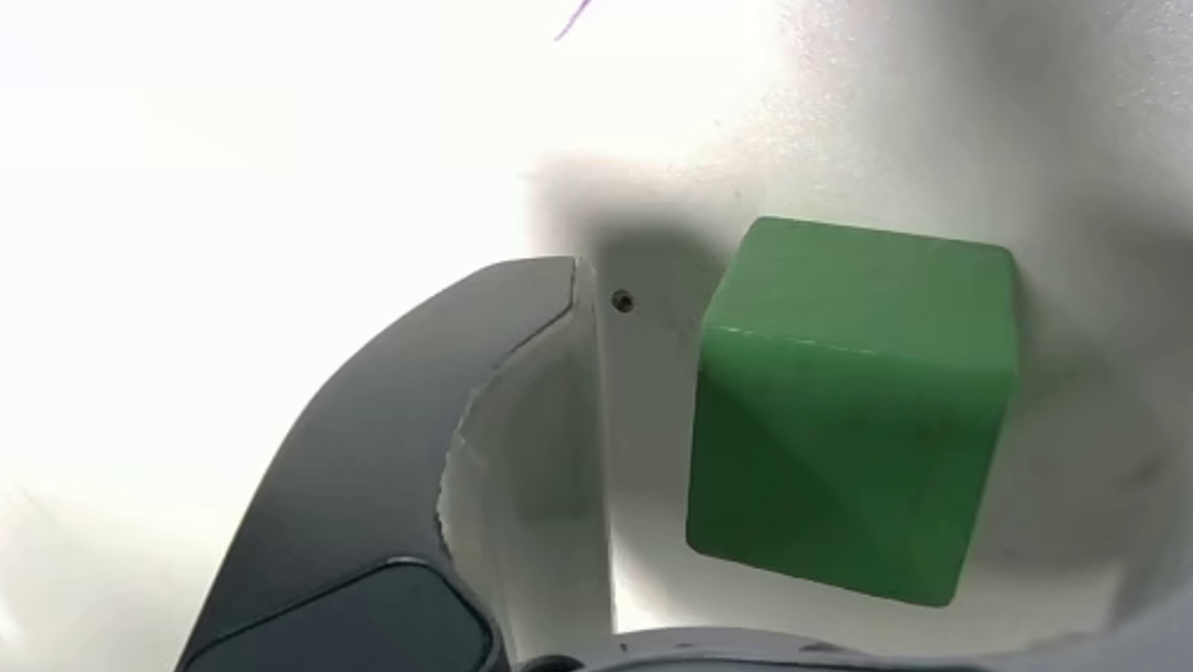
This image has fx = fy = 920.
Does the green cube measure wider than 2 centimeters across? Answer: Yes.
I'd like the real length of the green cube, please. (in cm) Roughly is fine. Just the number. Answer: 5
